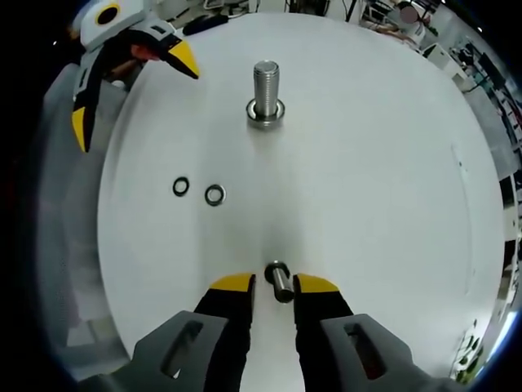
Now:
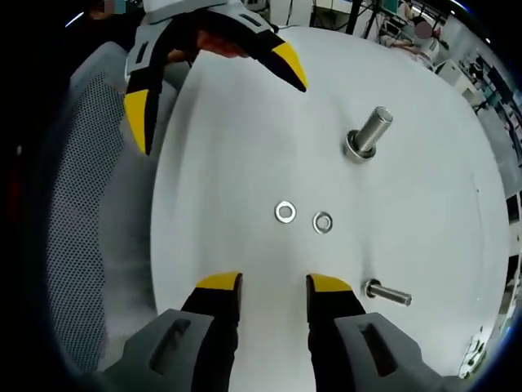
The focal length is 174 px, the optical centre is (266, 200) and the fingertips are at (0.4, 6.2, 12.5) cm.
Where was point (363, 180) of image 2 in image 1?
[275, 151]
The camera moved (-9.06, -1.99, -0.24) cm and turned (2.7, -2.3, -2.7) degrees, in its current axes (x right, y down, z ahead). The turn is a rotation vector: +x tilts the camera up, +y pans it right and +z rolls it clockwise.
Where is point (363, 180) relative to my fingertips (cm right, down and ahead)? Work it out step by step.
Same point in image 1: (275, 151)
Lens distortion: too large to triangulate
Depth by eye ≈ 16.4 cm
Right of the camera ≈ 10.3 cm
Down from the camera ≈ -2.0 cm
Offset = (right, down, depth) - fingertips = (10.3, -2.0, 16.4) - (0.4, 6.2, 12.5) = (9.9, -8.2, 3.9) cm
Would the fingertips close on that exact spot? no
